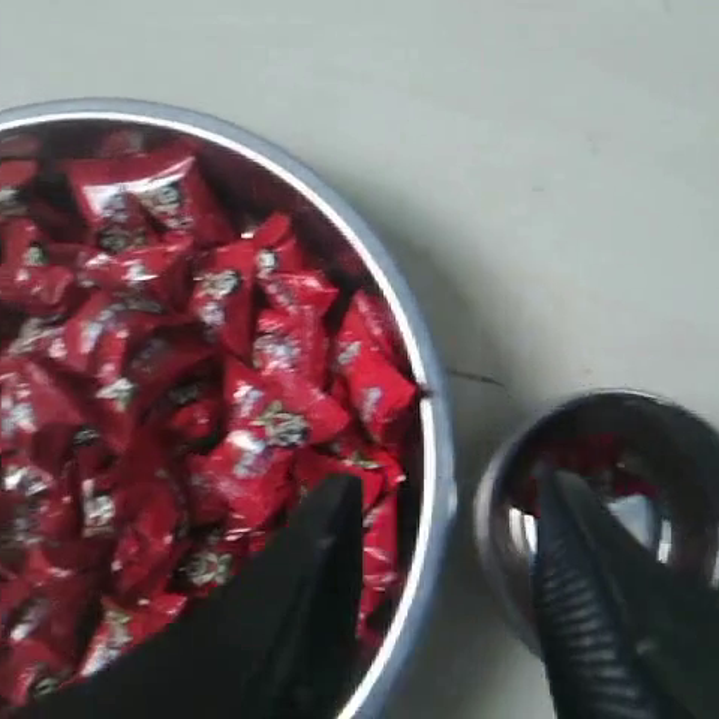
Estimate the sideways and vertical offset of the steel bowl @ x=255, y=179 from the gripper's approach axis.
left by 0.063 meters; up by 0.033 meters
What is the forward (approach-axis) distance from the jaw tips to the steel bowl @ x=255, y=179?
0.143 meters
